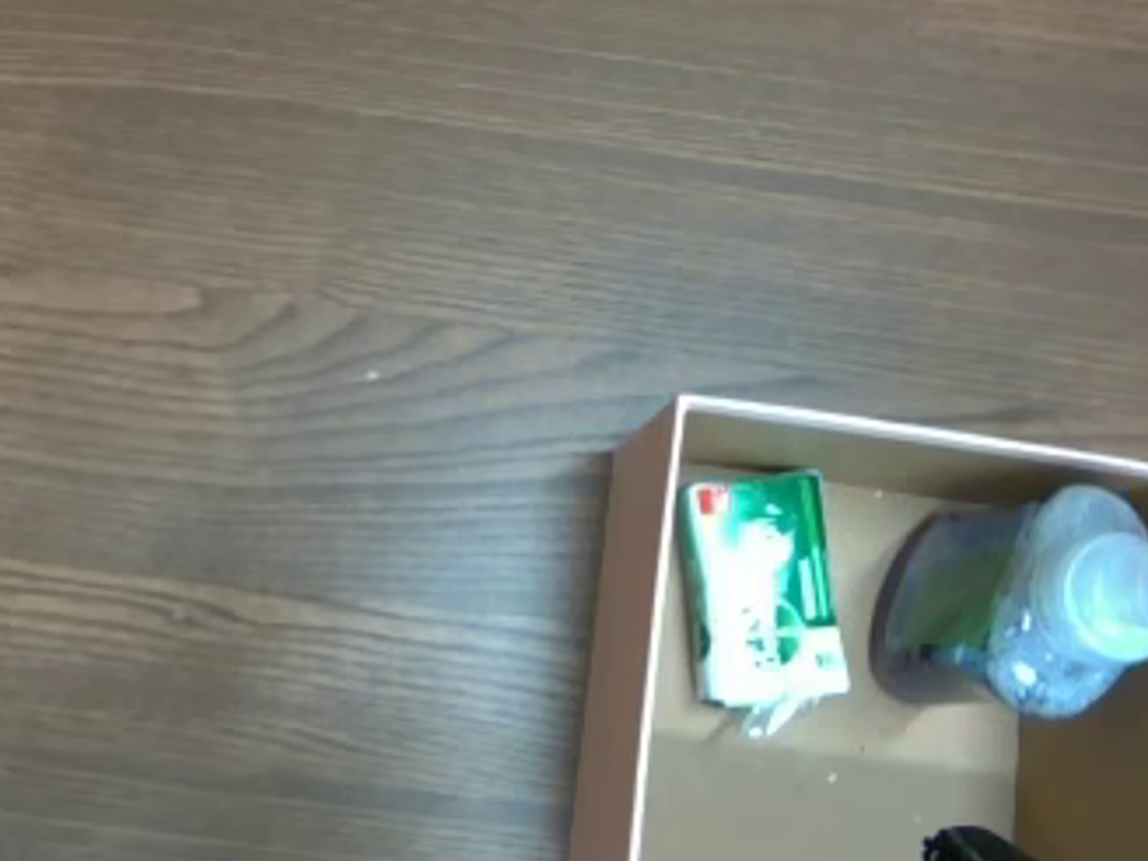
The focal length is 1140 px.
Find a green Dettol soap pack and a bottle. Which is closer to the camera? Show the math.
Green Dettol soap pack: at (757, 565), depth ≈ 44.4 cm
Bottle: at (1037, 596), depth ≈ 36.9 cm
Depths: 36.9 < 44.4
Answer: bottle
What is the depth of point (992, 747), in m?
0.47
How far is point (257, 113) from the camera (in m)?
0.49
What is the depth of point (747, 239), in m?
0.50
